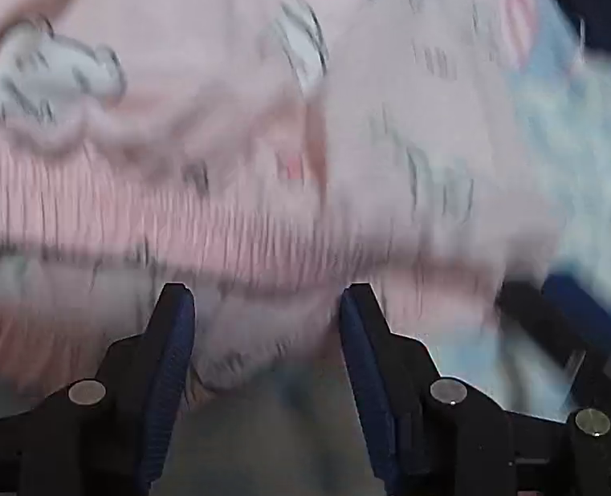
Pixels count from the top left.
The distance from the camera to the point at (520, 257) is 158mm.
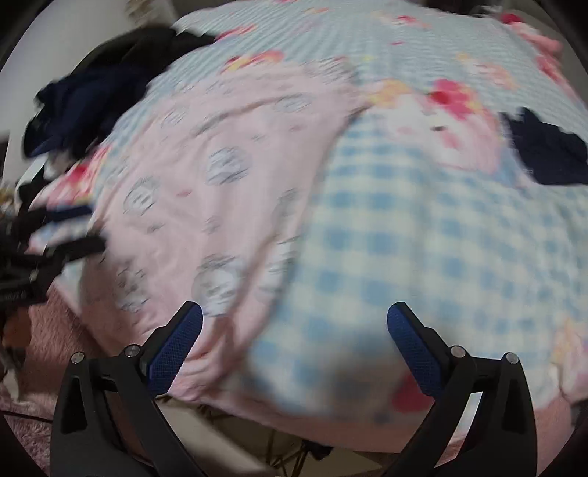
The distance from the camera to the point at (392, 188) is 140mm.
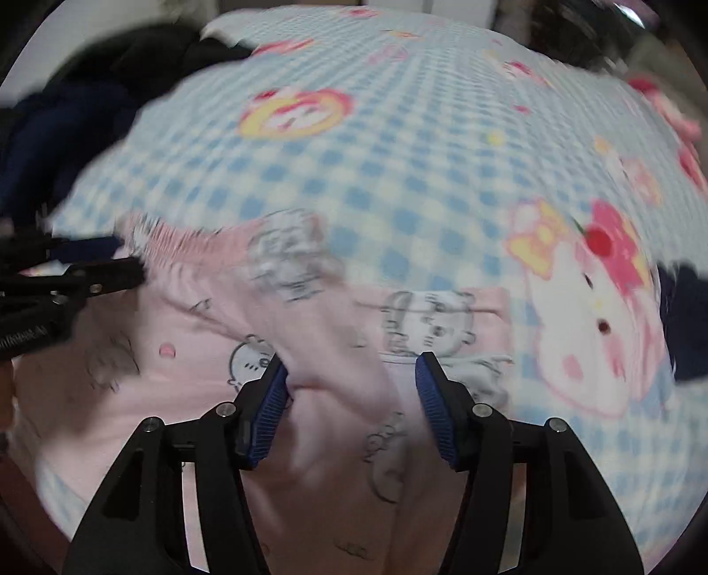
The distance from the camera to the point at (145, 205) is 152mm.
